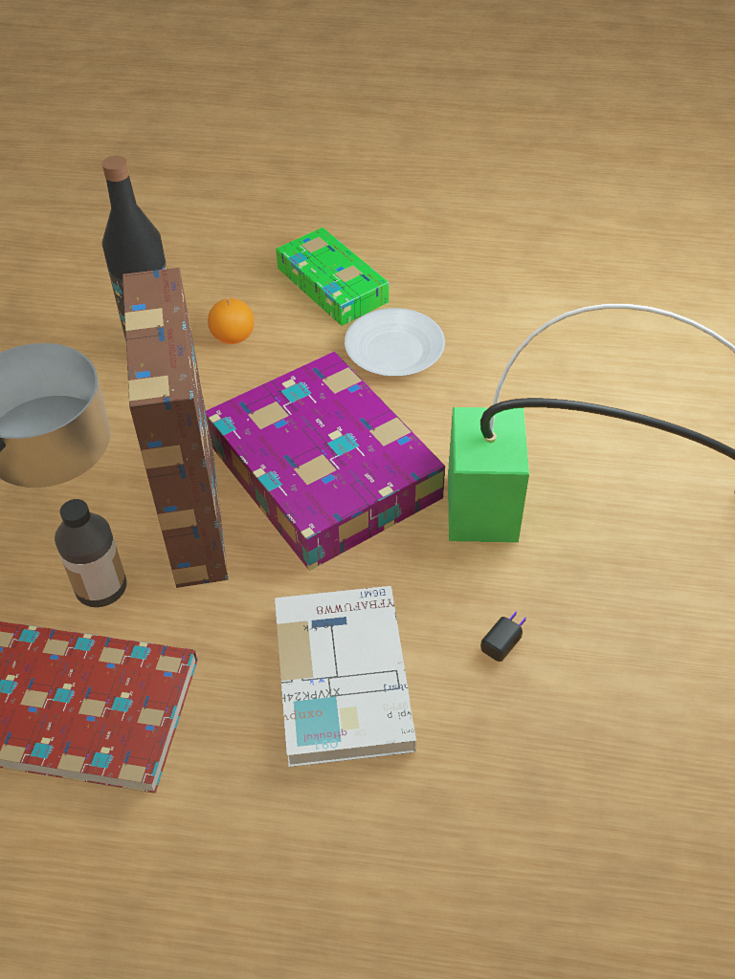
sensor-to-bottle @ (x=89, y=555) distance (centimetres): 116.7
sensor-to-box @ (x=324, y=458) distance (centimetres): 130.0
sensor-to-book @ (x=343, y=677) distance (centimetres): 114.6
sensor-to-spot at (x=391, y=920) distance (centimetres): 100.8
